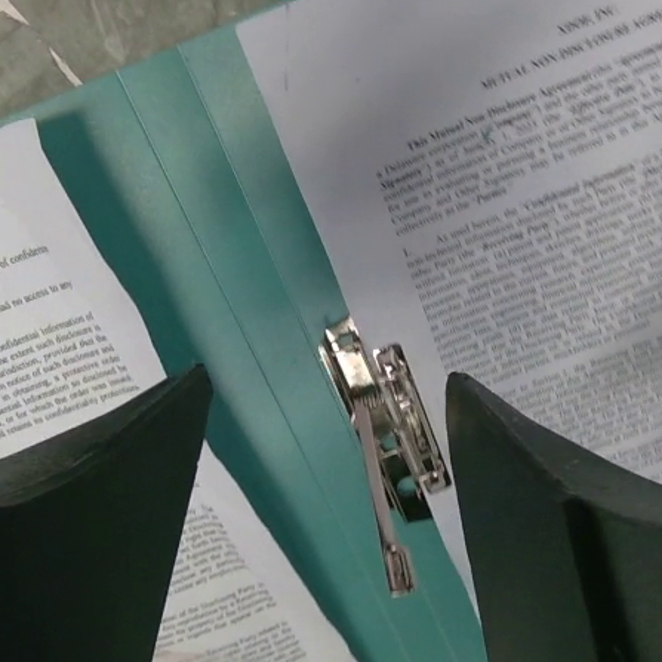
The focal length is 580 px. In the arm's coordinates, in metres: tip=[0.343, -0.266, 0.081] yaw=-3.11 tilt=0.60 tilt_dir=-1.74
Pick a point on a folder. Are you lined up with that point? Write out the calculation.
Folder: at (163, 150)
Spot straight below the gripper: (309, 312)
Offset right in the picture ≈ -0.047 m
Offset up in the picture ≈ 0.057 m
Picture right, in the arm's axes = (cos(yaw), sin(yaw)) = (cos(-3.11), sin(-3.11)) = (-1.000, -0.032)
Picture up, in the arm's axes = (-sin(yaw), cos(yaw)) = (0.032, -1.000)
Move = offset right * picture right + offset up * picture up = -0.047 * (-1.000, -0.032) + 0.057 * (0.032, -1.000) = (0.049, -0.055) m
New position = tip + move = (0.343, -0.266) + (0.049, -0.055) = (0.392, -0.321) m
Distance to move = sqrt(0.049^2 + (-0.055)^2) = 0.074 m
Lined up (within 0.02 m)? 0.074 >= 0.02, so no
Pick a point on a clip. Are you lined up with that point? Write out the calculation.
Clip: at (406, 471)
Spot straight below the gripper: (309, 312)
Offset right in the picture ≈ 0.038 m
Offset up in the picture ≈ -0.069 m
Picture right, in the arm's axes = (cos(yaw), sin(yaw)) = (cos(-3.11), sin(-3.11)) = (-1.000, -0.032)
Picture up, in the arm's axes = (-sin(yaw), cos(yaw)) = (0.032, -1.000)
Move = offset right * picture right + offset up * picture up = 0.038 * (-1.000, -0.032) + (-0.069) * (0.032, -1.000) = (-0.040, 0.068) m
New position = tip + move = (0.343, -0.266) + (-0.040, 0.068) = (0.303, -0.198) m
Distance to move = sqrt((-0.040)^2 + 0.068^2) = 0.079 m
Lined up (within 0.02 m)? 0.079 >= 0.02, so no
